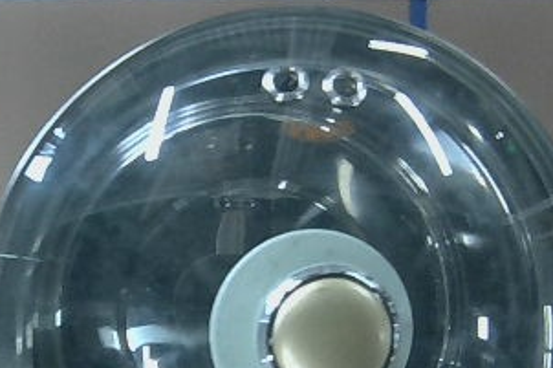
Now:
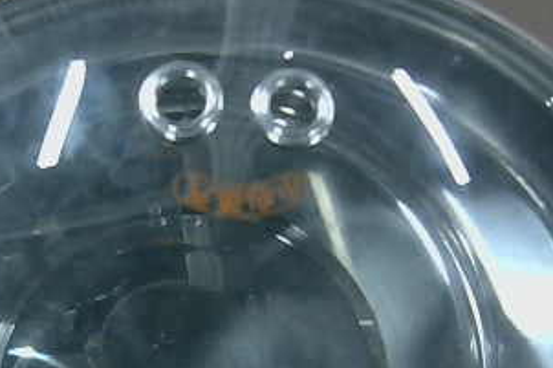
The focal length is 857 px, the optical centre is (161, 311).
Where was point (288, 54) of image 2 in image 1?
[335, 64]
